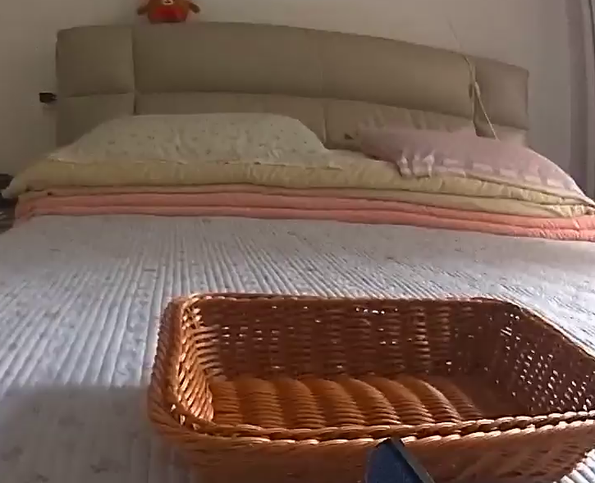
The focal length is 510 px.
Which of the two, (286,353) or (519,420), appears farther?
(286,353)

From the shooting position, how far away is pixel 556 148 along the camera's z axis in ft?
7.192

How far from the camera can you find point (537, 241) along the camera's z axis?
1314 mm

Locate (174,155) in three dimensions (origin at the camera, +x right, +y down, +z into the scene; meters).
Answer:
(-0.296, -0.216, 1.212)

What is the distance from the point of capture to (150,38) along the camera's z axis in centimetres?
165.9

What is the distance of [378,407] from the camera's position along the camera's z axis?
1.000 feet

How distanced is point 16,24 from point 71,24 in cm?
23.5

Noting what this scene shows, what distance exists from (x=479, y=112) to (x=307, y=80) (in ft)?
2.374

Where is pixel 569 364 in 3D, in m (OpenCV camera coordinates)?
(0.198, 0.076, 0.314)

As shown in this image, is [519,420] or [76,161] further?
[76,161]

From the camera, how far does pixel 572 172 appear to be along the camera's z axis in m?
2.222

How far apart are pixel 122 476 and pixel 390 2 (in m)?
2.102

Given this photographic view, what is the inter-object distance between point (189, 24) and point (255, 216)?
94.9cm

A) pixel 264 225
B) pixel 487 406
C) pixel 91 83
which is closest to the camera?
pixel 487 406

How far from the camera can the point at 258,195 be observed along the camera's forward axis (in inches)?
47.97

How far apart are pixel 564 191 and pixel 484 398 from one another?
52.42 inches

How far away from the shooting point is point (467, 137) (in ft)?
5.000

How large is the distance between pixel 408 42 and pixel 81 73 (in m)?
1.254

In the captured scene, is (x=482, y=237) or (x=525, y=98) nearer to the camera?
(x=482, y=237)

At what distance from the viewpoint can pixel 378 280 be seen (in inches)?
27.83

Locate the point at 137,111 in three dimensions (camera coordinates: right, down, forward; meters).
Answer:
(-0.532, -0.461, 1.654)

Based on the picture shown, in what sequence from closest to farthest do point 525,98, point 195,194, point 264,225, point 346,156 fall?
point 264,225 < point 195,194 < point 346,156 < point 525,98

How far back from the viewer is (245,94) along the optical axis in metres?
1.732
